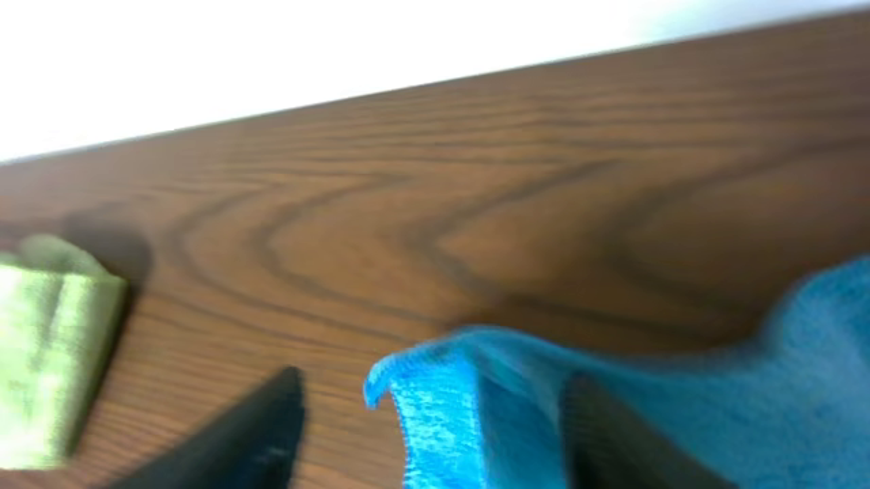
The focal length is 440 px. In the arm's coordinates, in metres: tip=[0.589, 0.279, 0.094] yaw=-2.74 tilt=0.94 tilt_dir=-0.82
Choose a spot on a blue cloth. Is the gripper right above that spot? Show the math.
Blue cloth: pixel (759, 405)
Spot straight below the gripper: (528, 422)
Gap right in the image: about 0.073 m
Gap up in the image: about 0.004 m
Image right, in the arm's axes = (cos(yaw), sin(yaw)) = (cos(-2.74), sin(-2.74)) = (-0.920, -0.391)
Image up, in the arm's axes = (-sin(yaw), cos(yaw)) = (0.391, -0.920)
Move = gap right * image right + gap up * image up = 0.073 * (-0.920, -0.391) + 0.004 * (0.391, -0.920) = (-0.066, -0.032) m
Goal = tip + move = (0.589, 0.279) + (-0.066, -0.032) = (0.523, 0.247) m
Length of the move = sqrt((-0.066)^2 + (-0.032)^2) = 0.073 m
Lined up (within 0.02 m)? 0.073 >= 0.02, so no
